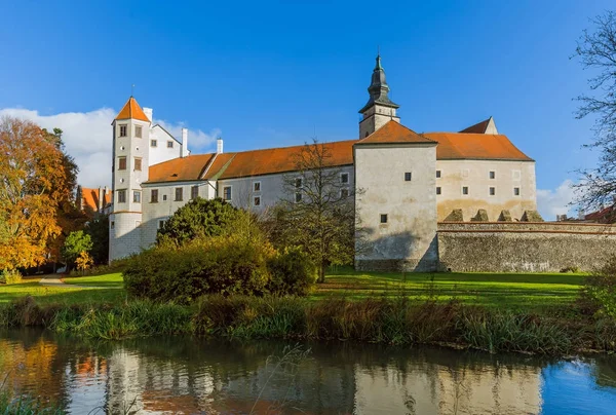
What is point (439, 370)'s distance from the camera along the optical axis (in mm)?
9219

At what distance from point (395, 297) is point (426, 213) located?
1980cm

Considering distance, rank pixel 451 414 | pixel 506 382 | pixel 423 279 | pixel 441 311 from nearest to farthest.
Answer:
1. pixel 451 414
2. pixel 506 382
3. pixel 441 311
4. pixel 423 279

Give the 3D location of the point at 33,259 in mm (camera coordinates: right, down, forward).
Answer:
(-18793, 3548, 34031)

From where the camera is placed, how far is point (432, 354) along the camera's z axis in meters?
10.5

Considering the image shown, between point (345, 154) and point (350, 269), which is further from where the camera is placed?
point (345, 154)

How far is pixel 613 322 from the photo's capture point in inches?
427

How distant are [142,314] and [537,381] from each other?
9782 millimetres

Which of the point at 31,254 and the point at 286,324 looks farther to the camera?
the point at 31,254

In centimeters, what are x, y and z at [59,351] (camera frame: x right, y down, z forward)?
(-551, 320, 1102)

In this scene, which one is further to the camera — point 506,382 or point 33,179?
point 33,179

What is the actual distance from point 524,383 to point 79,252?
38.4 m

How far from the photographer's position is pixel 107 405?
7.20 meters

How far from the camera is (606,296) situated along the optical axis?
11305 mm

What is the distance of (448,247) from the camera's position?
32.8 metres

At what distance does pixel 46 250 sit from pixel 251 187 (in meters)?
17.2

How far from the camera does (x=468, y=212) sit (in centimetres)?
4512

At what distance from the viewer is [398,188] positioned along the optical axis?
33188 mm

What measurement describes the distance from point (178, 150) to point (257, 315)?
41.9m

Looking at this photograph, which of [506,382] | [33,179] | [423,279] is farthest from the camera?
[33,179]

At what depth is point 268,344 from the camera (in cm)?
1171

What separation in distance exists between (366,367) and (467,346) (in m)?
2.85

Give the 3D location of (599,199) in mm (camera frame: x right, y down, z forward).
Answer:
(10114, -268, 17281)
